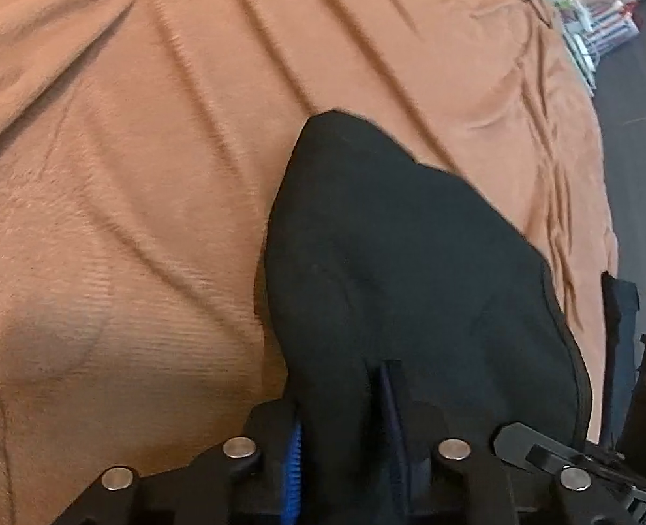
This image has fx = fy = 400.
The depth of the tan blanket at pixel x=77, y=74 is 9.1 cm.
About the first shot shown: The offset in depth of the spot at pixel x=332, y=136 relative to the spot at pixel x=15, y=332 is 6.7 cm.
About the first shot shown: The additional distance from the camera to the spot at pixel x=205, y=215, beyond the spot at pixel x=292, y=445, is 3.2 cm.
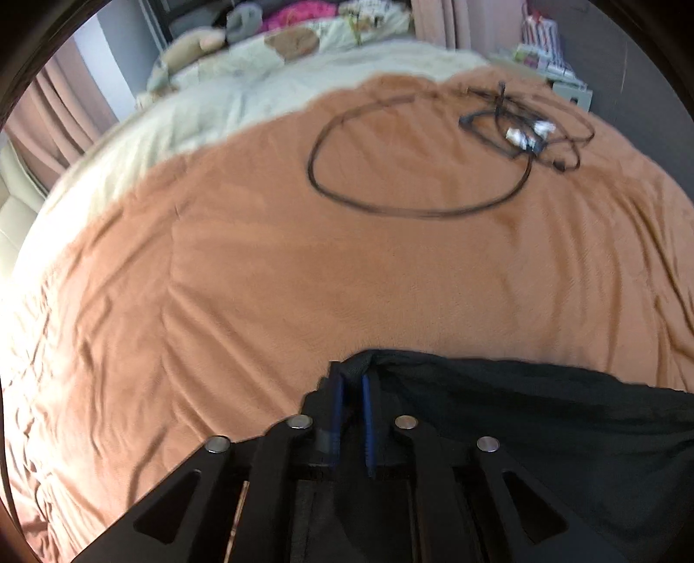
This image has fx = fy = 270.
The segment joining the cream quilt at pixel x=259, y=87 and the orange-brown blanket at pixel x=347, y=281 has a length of 64.9 cm.
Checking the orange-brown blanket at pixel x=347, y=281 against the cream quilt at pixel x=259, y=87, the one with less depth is the orange-brown blanket.
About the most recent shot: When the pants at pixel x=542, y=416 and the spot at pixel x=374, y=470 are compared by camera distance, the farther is the pants at pixel x=542, y=416.
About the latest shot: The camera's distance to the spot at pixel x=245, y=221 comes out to 20.0 cm.
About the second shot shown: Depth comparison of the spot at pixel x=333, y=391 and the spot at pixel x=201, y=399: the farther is the spot at pixel x=201, y=399.
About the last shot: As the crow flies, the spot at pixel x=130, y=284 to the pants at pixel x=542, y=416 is 34.1 cm.
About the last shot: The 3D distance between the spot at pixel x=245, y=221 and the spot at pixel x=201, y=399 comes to 14.0 cm.
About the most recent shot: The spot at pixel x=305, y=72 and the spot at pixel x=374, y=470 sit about 75.9 cm from each other.
